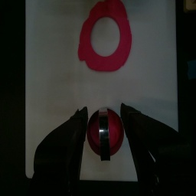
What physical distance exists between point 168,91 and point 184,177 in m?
0.172

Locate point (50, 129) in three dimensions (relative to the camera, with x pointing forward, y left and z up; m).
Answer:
(0.226, 0.089, -0.045)

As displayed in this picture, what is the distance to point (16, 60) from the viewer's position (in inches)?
9.27

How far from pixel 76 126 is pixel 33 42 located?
19.7cm

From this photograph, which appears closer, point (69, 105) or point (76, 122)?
point (76, 122)

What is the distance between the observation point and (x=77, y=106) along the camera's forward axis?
22.6cm

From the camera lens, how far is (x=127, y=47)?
0.216 meters

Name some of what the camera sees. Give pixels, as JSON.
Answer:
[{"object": "cutter", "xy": [104, 136]}]

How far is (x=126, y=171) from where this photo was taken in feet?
0.685

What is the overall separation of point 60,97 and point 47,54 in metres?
0.067

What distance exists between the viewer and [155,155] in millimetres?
74

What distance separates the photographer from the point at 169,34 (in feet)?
0.707

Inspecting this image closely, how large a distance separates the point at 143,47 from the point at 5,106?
277mm

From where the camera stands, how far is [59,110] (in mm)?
227

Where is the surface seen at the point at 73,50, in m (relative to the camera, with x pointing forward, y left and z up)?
(0.226, 0.044, 0.068)

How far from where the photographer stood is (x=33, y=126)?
0.226 meters

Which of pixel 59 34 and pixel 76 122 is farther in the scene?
pixel 59 34

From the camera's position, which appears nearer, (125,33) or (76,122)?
(76,122)
